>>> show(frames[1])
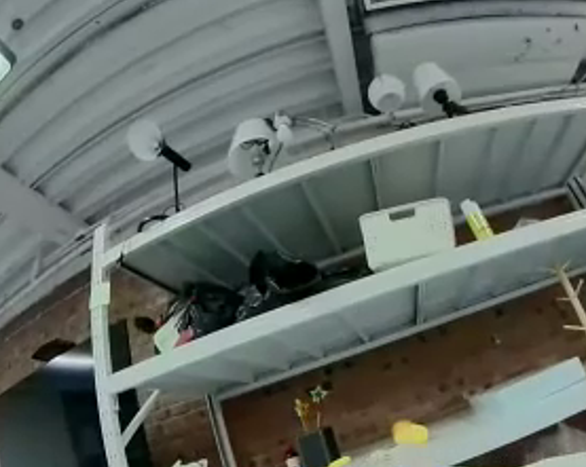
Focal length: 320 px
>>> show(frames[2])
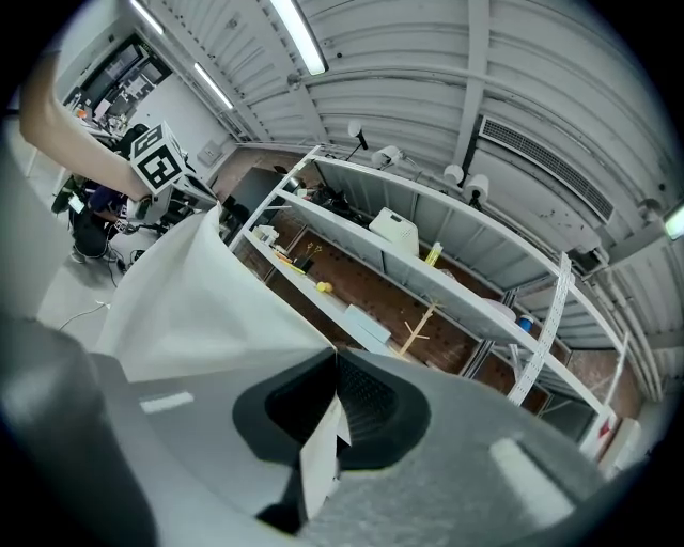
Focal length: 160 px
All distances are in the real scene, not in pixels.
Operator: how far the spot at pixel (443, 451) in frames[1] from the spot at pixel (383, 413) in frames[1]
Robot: It comes to 69.7 cm.
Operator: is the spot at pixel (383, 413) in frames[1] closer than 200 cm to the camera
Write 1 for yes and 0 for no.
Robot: 1
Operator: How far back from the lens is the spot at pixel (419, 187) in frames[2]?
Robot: Roughly 81.5 cm from the viewpoint.
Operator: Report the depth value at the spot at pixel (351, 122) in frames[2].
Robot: Roughly 110.3 cm.
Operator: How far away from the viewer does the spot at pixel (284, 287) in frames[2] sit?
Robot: The camera is 168.1 cm from the spot at pixel (284, 287) in frames[2].
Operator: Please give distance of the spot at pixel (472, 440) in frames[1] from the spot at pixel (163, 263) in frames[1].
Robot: 116.2 cm or so.
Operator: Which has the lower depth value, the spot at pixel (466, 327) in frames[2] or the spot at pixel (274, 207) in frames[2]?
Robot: The closer one is the spot at pixel (466, 327) in frames[2].
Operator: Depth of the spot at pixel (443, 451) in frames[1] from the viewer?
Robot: Roughly 49.2 cm.
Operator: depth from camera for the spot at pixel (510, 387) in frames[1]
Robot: Somewhere near 54.1 cm.
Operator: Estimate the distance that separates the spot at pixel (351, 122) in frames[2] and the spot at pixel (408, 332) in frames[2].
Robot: Estimated: 184.1 cm.
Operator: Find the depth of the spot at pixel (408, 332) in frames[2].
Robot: Estimated at 119.6 cm.
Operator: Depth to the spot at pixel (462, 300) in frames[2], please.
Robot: It's 61.6 cm away.
